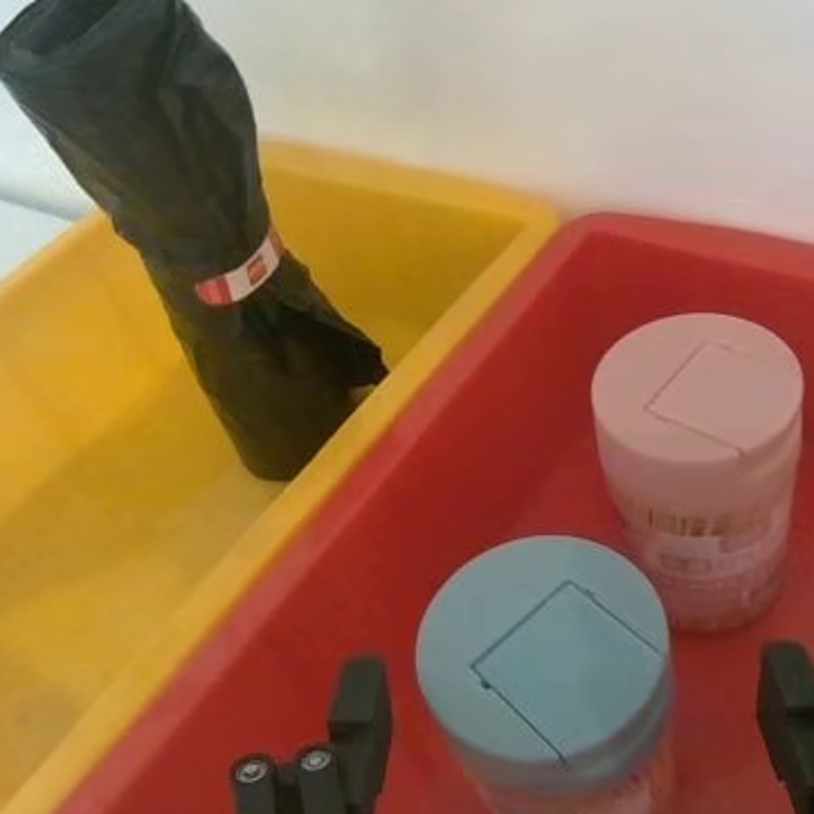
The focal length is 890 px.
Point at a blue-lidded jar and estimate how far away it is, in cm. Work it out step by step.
Location: (540, 664)
Edges: (426, 697), (671, 697)
Span in pixels = 671 - 426 = 245 px
Real span ≈ 4.6 cm
Depth = focal length × real span / span in pixels = 890 × 4.6 / 245 = 16.7 cm
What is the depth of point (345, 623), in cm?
22.5
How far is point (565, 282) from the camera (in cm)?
27.3
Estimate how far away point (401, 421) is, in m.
0.236
